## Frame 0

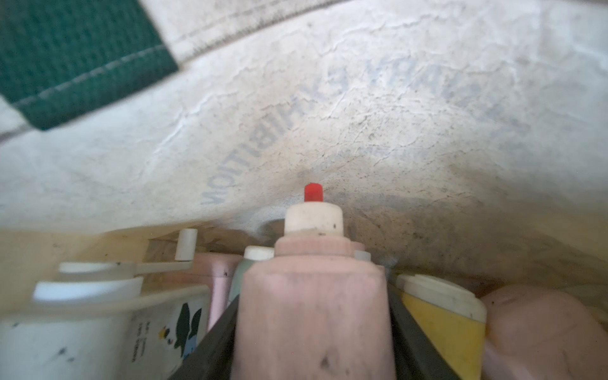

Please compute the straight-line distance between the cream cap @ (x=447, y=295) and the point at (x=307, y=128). Close to 12.2 cm.
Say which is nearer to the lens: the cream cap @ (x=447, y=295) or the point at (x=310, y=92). It looks like the point at (x=310, y=92) is nearer.
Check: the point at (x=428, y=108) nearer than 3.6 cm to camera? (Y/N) N.
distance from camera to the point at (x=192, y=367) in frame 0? Around 6.1 cm.
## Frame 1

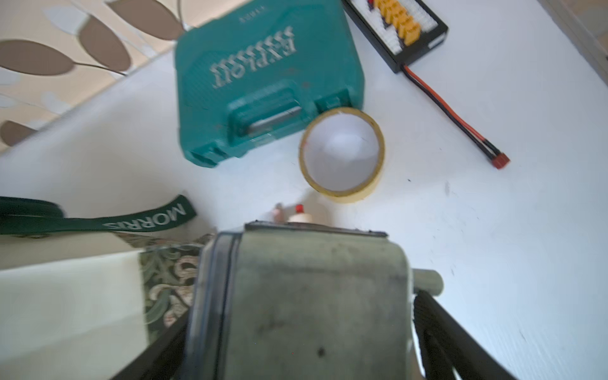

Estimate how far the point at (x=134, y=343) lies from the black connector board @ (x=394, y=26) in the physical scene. About 42.1 cm apart.
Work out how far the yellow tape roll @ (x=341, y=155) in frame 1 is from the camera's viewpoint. I'd estimate 26.8 cm.
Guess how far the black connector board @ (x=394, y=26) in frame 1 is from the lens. About 26.6 cm from the camera.
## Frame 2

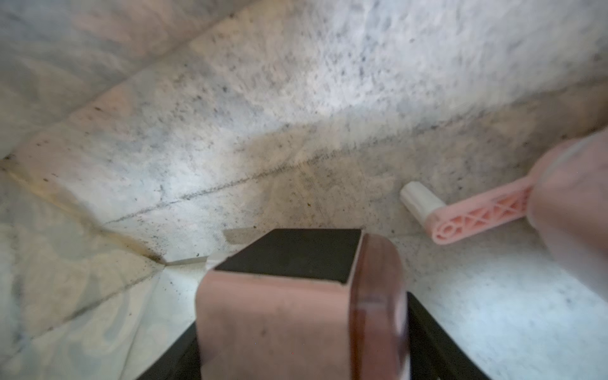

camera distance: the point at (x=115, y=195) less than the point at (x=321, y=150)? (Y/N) N.
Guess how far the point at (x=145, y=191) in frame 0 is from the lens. That's 9.3 cm.
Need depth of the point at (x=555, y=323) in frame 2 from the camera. About 8.8 cm from the camera.
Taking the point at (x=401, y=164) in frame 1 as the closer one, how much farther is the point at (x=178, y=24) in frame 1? About 14.4 cm further away.
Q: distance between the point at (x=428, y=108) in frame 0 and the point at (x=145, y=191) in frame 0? About 12.3 cm, straight-line.
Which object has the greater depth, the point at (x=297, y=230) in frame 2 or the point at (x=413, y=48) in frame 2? The more distant is the point at (x=297, y=230) in frame 2.
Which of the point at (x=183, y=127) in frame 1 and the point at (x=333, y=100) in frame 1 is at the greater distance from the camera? Looks like the point at (x=183, y=127) in frame 1.
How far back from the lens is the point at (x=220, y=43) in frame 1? Estimated at 28.3 cm.
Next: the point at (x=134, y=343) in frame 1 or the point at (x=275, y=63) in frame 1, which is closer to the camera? The point at (x=134, y=343) in frame 1 is closest.
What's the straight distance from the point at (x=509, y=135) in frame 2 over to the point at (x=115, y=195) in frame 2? Around 17.9 cm.
